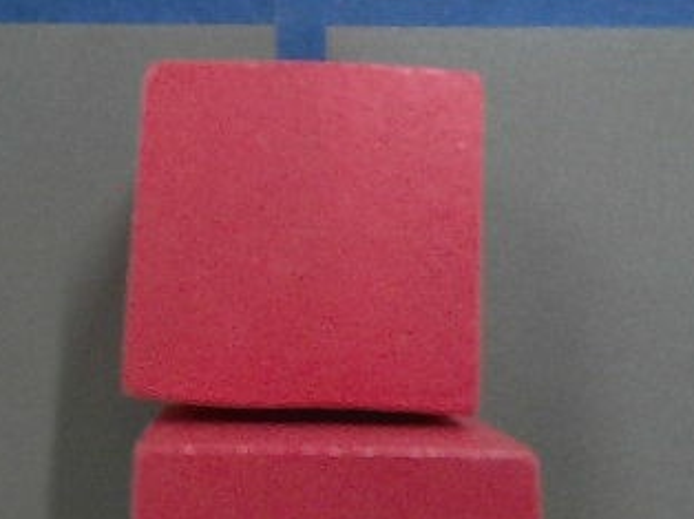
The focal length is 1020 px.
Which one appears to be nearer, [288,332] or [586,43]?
[288,332]

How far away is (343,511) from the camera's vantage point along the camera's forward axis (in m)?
0.127

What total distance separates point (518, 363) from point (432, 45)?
0.063 metres

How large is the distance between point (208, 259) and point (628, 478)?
97 mm

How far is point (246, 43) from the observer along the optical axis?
0.652 feet

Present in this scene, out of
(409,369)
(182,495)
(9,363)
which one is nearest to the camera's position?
(182,495)

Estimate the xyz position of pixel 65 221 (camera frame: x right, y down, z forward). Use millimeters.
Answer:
(-54, -7, 193)

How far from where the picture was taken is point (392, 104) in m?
0.149

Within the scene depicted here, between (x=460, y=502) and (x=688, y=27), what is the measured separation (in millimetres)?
121

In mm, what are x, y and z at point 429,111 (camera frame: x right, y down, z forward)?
(12, -22, 149)

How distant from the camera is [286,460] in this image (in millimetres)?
127

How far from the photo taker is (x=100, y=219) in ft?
0.634

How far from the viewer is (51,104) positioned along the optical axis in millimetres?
194

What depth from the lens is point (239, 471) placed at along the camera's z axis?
126 mm

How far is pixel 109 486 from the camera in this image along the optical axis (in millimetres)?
189

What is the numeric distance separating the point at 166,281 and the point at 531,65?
95mm

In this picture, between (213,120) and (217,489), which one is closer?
(217,489)

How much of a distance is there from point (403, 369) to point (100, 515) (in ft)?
0.247

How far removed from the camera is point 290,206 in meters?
0.146

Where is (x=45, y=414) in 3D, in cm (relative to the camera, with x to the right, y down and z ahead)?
(-5.6, 2.9, 18.9)

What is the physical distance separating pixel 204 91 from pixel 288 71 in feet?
0.042

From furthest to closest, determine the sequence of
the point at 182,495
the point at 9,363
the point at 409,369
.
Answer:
1. the point at 9,363
2. the point at 409,369
3. the point at 182,495

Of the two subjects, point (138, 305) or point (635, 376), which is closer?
point (138, 305)
